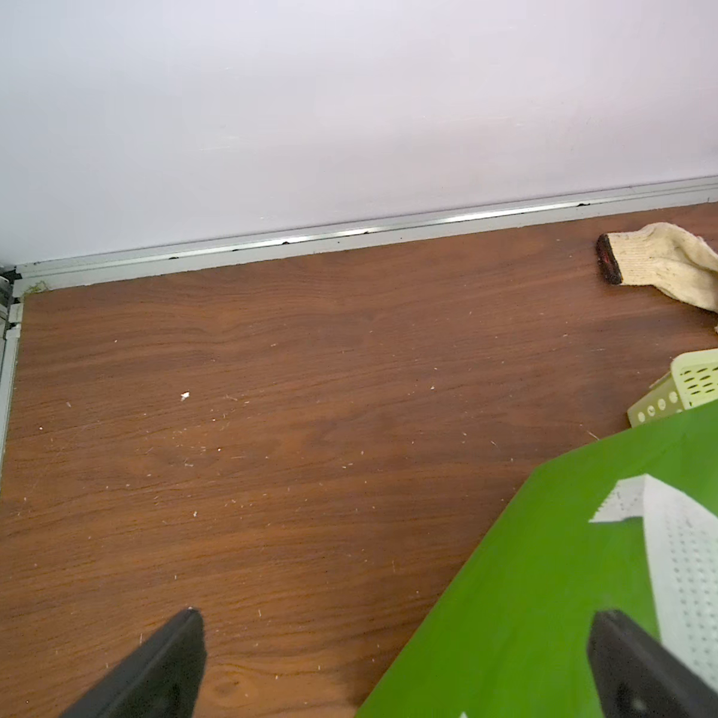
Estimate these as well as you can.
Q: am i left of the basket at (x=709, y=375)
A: yes
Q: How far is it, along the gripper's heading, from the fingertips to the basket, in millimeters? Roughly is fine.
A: Estimated 247mm.
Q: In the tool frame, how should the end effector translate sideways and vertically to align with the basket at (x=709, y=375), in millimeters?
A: Move 270mm to the right and 56mm down.
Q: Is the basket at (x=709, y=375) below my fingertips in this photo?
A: No.
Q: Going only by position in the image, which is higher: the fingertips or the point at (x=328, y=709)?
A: In the image, the fingertips appear higher than the point at (x=328, y=709).
